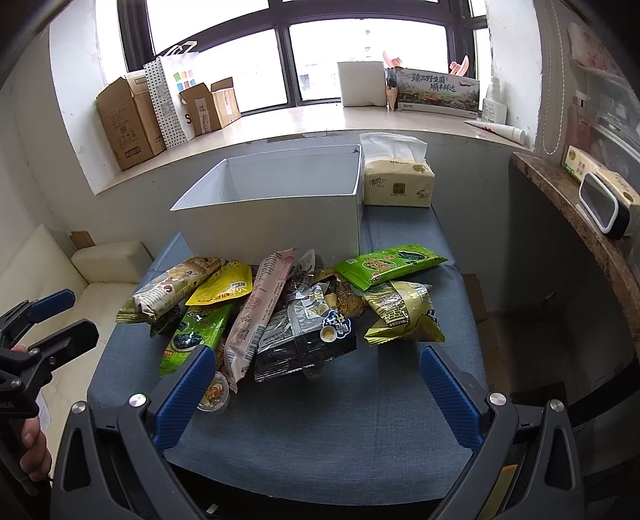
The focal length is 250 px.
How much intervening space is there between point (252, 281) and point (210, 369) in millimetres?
247

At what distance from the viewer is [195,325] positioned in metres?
0.282

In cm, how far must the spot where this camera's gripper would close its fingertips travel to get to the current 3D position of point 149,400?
8.8

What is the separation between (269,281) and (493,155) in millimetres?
598

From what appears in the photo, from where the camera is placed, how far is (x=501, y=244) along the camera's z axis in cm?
61.1

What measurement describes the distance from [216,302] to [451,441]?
0.305 m

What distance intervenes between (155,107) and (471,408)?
1.108 meters

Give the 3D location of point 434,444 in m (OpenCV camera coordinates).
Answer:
(0.118, 0.166, 0.182)

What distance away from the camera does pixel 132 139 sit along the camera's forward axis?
2.127ft

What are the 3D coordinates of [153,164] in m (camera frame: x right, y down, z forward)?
(-0.535, -0.374, 0.621)

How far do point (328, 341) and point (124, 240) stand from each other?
3.380ft

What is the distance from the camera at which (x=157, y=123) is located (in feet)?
2.195

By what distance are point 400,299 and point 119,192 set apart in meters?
0.936

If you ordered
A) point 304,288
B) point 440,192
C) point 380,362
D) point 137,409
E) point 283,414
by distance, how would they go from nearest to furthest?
1. point 137,409
2. point 283,414
3. point 380,362
4. point 304,288
5. point 440,192

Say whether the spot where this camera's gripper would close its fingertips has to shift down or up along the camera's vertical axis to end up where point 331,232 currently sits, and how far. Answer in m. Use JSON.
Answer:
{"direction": "up", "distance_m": 0.095}

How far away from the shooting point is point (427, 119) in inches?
21.05

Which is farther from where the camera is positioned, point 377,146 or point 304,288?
point 377,146

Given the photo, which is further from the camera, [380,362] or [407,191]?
[407,191]

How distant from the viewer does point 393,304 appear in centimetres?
23.8

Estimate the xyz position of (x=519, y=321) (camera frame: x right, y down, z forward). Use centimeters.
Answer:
(93.1, 20.3, 82.3)

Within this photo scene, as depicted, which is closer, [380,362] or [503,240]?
[380,362]

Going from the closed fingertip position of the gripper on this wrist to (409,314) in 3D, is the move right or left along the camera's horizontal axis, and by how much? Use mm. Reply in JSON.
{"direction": "right", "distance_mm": 91}

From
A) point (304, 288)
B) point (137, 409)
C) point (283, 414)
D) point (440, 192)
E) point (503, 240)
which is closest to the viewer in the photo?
point (137, 409)

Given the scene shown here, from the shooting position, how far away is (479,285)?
715 mm

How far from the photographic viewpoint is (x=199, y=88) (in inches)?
24.43

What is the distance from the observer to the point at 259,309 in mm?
263

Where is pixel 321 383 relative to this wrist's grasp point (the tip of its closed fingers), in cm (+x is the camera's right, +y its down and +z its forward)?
(0.5, 7.8, 12.1)
